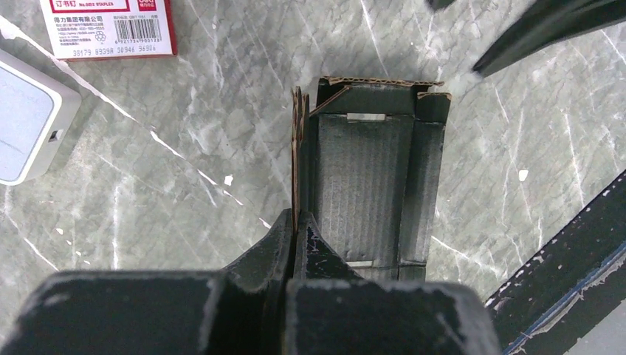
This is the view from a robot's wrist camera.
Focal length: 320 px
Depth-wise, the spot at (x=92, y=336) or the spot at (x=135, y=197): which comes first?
the spot at (x=92, y=336)
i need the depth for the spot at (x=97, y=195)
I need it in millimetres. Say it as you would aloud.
two hundred twenty-nine millimetres
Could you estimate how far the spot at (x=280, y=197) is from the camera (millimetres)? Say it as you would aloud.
two hundred forty-seven millimetres
